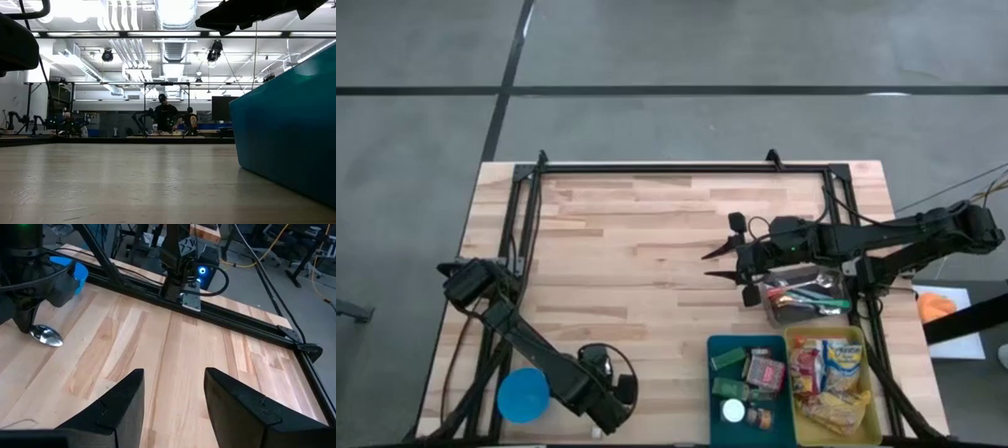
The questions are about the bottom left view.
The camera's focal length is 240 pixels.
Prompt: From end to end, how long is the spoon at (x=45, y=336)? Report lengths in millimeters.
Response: Approx. 60 mm.

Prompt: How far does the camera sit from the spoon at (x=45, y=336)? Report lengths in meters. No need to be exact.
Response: Approx. 0.42 m.

